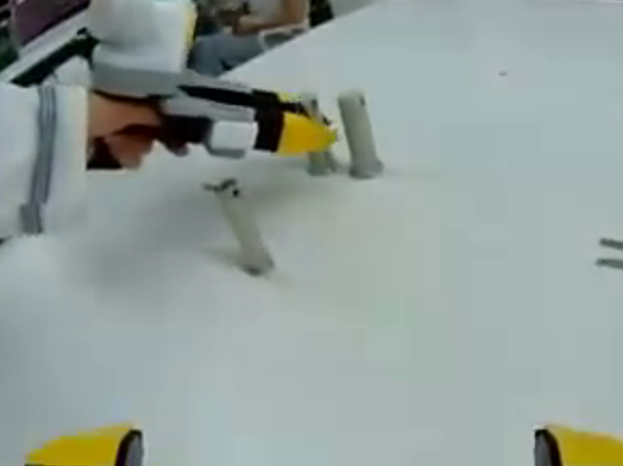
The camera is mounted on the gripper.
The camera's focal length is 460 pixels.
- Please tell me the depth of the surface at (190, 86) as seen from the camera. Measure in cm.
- 32.7 cm, roughly.
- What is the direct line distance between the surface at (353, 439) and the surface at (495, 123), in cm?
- That's roughly 30.2 cm.
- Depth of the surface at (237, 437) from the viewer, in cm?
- The depth is 19.1 cm.
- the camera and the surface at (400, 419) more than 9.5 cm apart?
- Yep.
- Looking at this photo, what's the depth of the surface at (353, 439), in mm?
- 177 mm or so.
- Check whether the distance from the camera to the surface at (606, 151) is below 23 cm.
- Nope.
